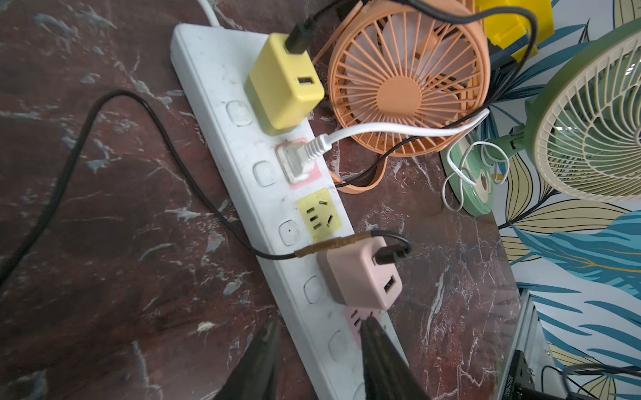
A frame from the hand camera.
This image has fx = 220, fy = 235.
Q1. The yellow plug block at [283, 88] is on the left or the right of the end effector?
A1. Left.

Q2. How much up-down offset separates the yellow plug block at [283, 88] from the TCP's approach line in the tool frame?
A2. Up: 8.3 cm.

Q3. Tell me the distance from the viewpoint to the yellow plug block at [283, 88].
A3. 13.3 cm.

